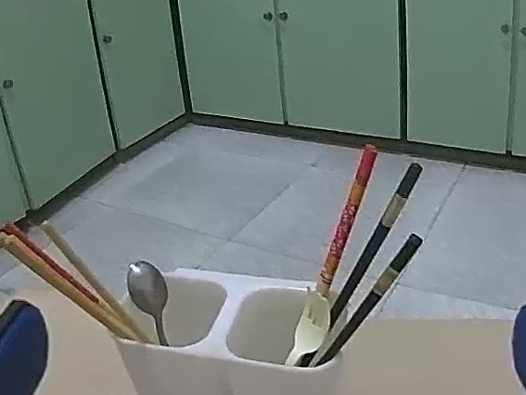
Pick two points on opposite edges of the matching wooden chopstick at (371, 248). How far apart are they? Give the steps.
Physical span ≈ 11.5 cm
Edge pixels: (330, 323), (419, 163)
Span in pixels = √((419 − 330)² + (323 − 163)²) = 183 px
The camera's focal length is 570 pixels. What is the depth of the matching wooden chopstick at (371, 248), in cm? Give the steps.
Depth = focal length × physical span ÷ span in pixels = 570 × 11.5 ÷ 183 = 35.8 cm
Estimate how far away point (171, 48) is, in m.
2.21
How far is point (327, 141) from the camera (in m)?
2.10
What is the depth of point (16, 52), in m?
1.55
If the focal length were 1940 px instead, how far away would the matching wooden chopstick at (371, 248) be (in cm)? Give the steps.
Depth = focal length × physical span ÷ span in pixels = 1940 × 11.5 ÷ 183 = 121.9 cm
